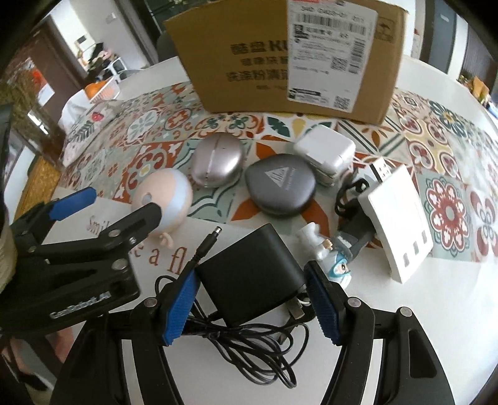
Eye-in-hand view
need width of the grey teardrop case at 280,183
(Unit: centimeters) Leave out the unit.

5.2

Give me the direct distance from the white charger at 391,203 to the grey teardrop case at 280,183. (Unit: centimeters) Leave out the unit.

8.3

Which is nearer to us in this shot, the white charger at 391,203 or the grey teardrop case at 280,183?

white charger

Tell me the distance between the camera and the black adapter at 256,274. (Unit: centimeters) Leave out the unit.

9.6

